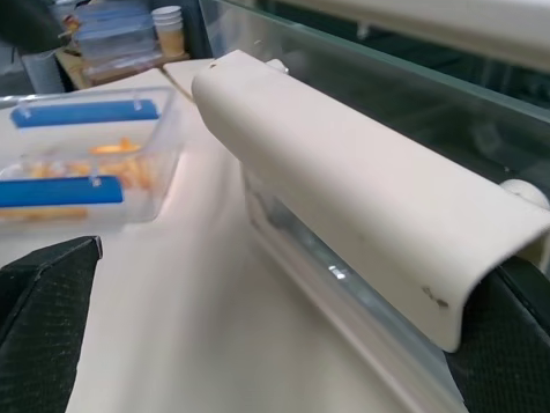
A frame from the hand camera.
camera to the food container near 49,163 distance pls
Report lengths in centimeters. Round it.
Depth: 32 cm.

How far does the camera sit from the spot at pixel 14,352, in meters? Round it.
It's roughly 0.06 m from the lens.

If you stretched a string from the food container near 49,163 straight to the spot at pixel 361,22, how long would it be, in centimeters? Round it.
Looks like 25 cm.

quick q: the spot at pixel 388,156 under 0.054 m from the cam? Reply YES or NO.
NO

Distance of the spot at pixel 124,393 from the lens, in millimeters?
Around 229 mm.

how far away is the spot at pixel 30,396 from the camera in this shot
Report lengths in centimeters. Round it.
I'd say 6 cm.

